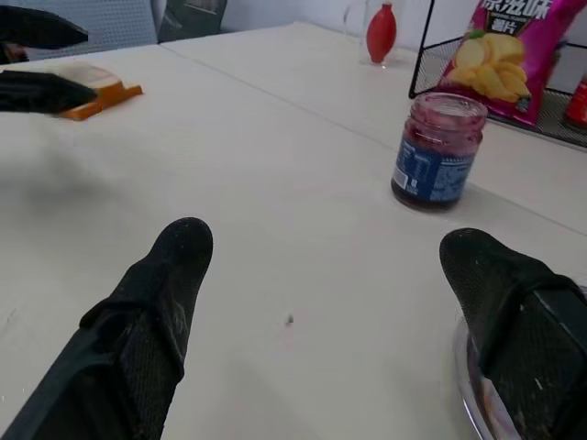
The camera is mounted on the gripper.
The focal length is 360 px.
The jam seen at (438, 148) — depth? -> 25.9 cm
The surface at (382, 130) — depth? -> 41.3 cm
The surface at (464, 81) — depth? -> 46.0 cm
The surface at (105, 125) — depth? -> 40.3 cm
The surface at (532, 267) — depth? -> 7.3 cm
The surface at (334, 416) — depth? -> 16.4 cm
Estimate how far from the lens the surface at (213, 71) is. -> 57.5 cm
